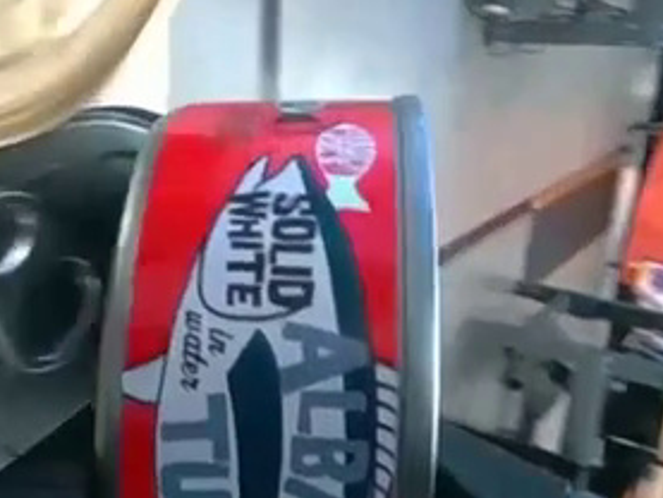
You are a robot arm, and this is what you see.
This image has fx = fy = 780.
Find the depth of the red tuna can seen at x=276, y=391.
Approx. 8 cm.
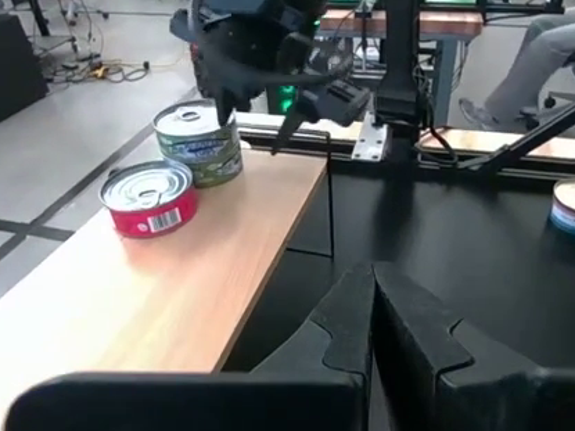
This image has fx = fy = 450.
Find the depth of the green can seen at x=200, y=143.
Approx. 46 cm.
